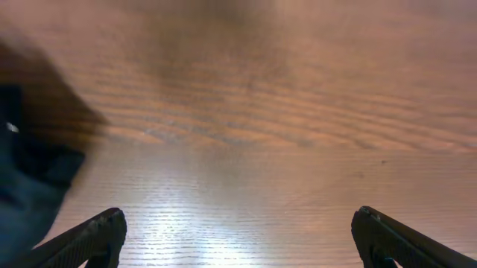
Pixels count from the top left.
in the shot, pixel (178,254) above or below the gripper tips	Below.
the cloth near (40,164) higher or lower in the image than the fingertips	Higher.
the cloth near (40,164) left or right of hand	Left.
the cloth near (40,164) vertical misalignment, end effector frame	Down by 3.1 cm.
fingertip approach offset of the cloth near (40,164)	8.5 cm.
